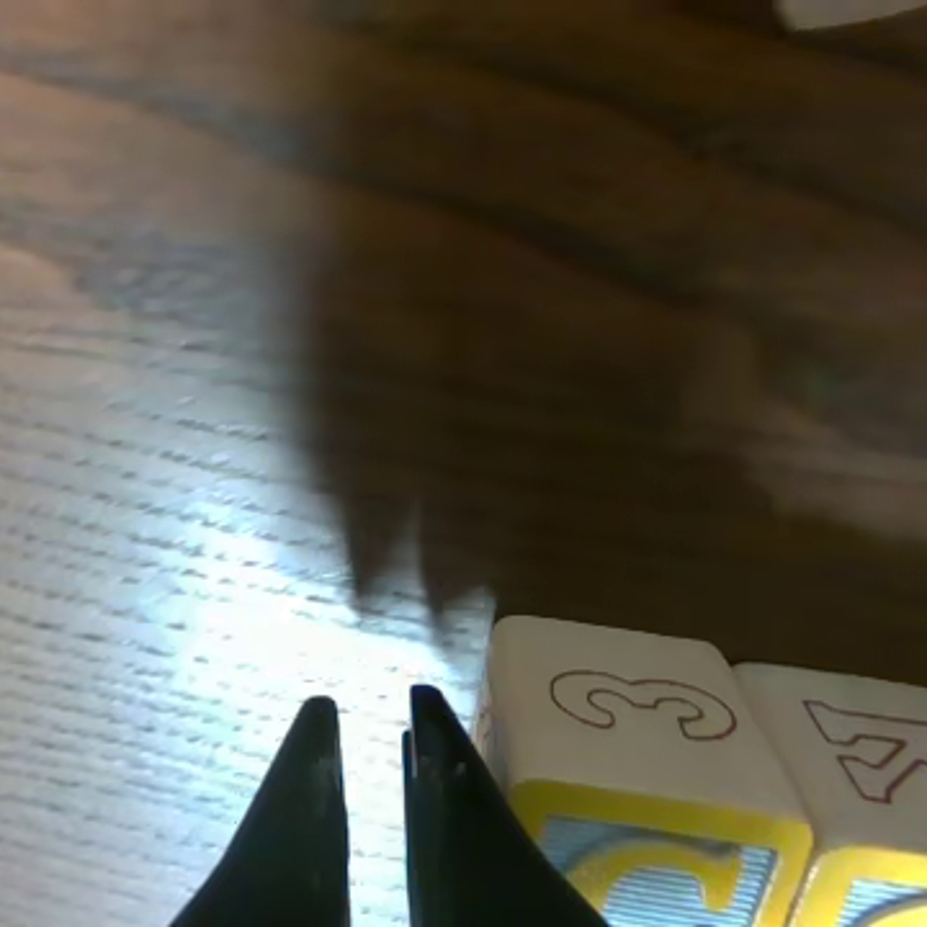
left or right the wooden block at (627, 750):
Right.
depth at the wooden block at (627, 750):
8.4 cm.
